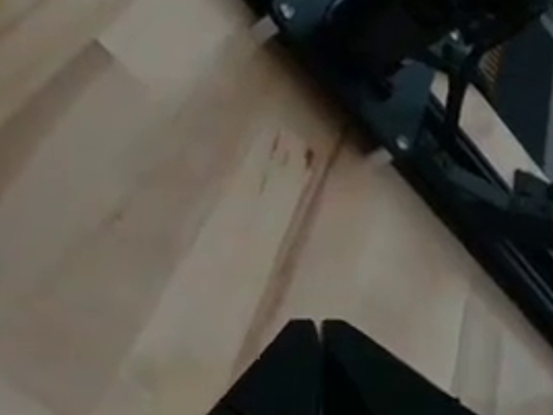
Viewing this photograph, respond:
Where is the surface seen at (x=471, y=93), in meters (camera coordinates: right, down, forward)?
(0.167, -0.096, 0.579)

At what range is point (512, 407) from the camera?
436 mm

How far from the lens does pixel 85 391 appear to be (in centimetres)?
23.9

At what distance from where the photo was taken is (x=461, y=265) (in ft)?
1.513

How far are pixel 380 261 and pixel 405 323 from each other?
0.039m

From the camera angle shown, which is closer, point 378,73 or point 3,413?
point 3,413

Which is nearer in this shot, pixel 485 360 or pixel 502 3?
pixel 502 3

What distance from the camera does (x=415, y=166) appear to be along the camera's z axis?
0.445m

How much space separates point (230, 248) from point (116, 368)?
87mm

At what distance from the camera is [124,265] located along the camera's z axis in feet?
0.894

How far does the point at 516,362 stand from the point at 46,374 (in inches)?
13.53

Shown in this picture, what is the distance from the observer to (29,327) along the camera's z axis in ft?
0.770

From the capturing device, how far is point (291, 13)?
39.0 cm

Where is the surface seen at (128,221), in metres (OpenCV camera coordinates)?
(-0.063, 0.006, 0.283)

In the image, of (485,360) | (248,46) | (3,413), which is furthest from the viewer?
(485,360)

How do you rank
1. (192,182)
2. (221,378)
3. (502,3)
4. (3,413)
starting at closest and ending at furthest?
(3,413)
(221,378)
(192,182)
(502,3)

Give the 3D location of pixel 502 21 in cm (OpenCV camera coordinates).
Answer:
(12.0, -9.9, 36.2)

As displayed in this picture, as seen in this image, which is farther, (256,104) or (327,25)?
(327,25)

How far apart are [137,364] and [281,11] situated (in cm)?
22.1

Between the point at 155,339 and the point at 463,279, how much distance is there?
0.257m

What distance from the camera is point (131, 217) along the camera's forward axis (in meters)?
0.285

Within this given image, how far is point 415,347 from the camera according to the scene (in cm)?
38.9

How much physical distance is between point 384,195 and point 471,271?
9.3cm
